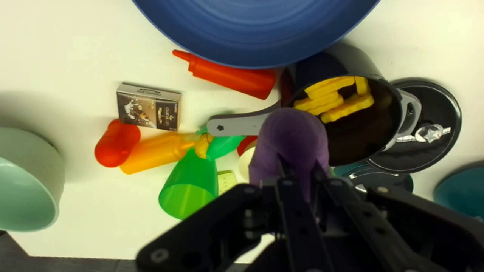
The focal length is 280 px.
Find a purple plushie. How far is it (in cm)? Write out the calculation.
Location: (295, 132)
Edge pixels: (256, 140), (329, 165)
Span in the image = √((329 - 256)² + (165 - 140)²) = 77 px
Real span ≈ 4.6 cm
Depth = focal length × real span / span in the image = 280 × 4.6 / 77 = 16.7 cm
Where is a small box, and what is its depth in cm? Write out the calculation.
Location: (149, 108)
Edge pixels: (116, 101), (178, 112)
Span in the image = √((178 - 116)² + (112 - 101)²) = 63 px
Real span ≈ 7.5 cm
Depth = focal length × real span / span in the image = 280 × 7.5 / 63 = 33.3 cm
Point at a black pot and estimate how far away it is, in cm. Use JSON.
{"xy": [365, 139], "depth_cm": 31.4}
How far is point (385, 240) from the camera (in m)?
0.08
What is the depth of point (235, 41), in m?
0.29
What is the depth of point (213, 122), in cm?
28.3
